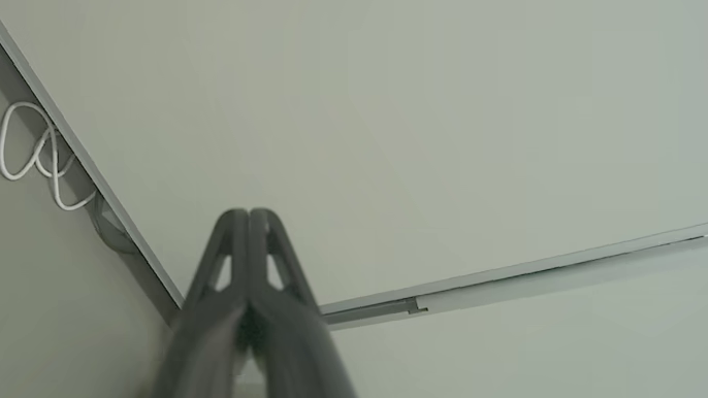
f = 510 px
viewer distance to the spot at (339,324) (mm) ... 973
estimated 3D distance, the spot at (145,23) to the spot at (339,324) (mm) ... 636
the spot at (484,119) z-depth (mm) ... 742
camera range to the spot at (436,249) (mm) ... 874
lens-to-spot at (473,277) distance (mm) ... 914
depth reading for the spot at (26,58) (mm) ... 632
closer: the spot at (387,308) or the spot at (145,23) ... spot at (145,23)
